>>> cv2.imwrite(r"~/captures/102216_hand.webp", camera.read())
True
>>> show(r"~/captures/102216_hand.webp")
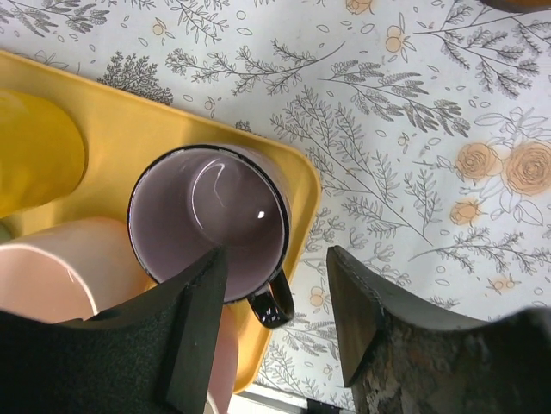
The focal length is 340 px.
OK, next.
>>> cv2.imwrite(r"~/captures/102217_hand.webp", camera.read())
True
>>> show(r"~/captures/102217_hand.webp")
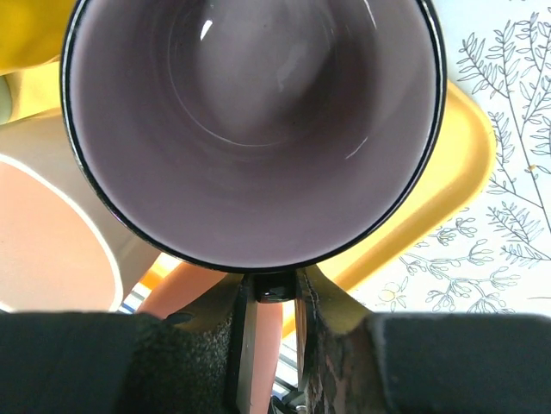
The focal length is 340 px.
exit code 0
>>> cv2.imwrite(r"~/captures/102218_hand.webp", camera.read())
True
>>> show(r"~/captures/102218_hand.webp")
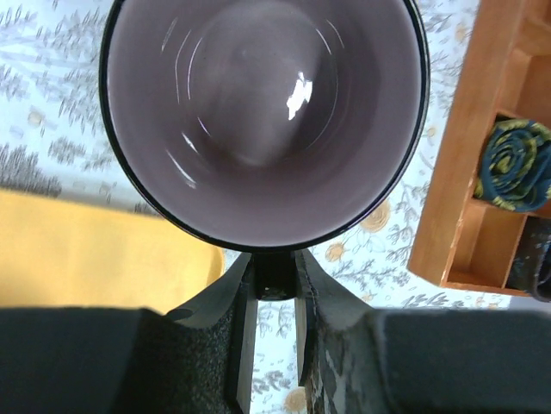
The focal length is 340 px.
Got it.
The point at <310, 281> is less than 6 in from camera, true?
yes
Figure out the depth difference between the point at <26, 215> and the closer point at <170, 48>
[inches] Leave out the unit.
4.8
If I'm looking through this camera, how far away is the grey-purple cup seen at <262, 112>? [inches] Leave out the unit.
5.5
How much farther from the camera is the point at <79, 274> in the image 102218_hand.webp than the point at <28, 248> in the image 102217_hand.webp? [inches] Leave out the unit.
3.7
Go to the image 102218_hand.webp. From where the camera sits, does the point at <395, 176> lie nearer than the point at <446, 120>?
yes
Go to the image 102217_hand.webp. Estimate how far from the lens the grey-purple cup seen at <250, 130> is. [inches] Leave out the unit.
5.9
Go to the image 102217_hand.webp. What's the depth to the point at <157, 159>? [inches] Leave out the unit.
4.3
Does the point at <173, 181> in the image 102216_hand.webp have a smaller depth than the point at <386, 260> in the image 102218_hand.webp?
yes
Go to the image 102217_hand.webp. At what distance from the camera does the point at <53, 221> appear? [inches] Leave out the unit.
6.9
